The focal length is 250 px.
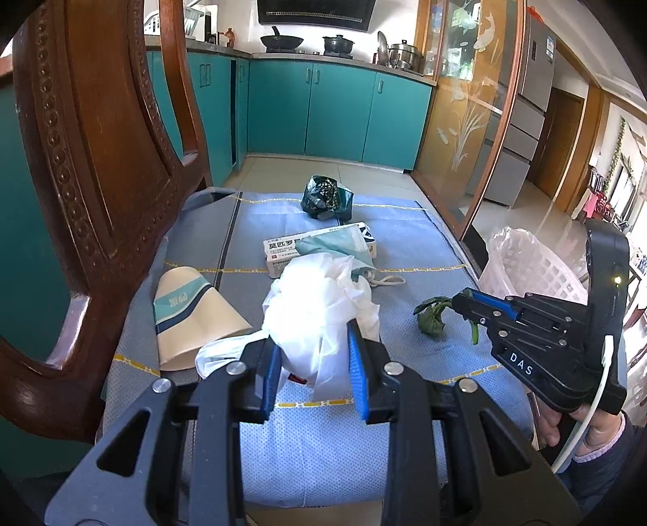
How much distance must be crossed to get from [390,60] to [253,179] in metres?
1.43

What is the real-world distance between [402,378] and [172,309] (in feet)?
0.68

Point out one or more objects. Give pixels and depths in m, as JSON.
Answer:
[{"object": "blue-clothed desk", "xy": [404, 251], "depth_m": 0.337}, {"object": "white plastic bag", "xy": [320, 308], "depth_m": 0.104}]

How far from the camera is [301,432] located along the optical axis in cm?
16.2

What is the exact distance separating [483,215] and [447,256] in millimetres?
1664

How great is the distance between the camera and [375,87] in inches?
53.73

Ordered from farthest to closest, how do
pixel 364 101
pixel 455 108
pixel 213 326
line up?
pixel 364 101 → pixel 455 108 → pixel 213 326

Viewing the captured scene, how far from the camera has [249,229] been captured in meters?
0.35

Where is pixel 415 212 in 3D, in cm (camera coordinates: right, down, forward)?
(18.7, -8.8, 42.3)

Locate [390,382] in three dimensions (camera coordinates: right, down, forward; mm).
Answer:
(25, 40, 72)

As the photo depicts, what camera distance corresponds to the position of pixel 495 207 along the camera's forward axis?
171.7 cm

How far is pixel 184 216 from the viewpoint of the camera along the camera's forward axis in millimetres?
325

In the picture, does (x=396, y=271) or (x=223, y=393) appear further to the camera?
(x=396, y=271)

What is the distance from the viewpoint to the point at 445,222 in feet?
4.36

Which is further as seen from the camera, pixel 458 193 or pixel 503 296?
pixel 458 193

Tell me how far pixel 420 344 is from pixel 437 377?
0.04 metres

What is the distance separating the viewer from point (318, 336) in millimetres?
95

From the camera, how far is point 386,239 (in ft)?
1.17
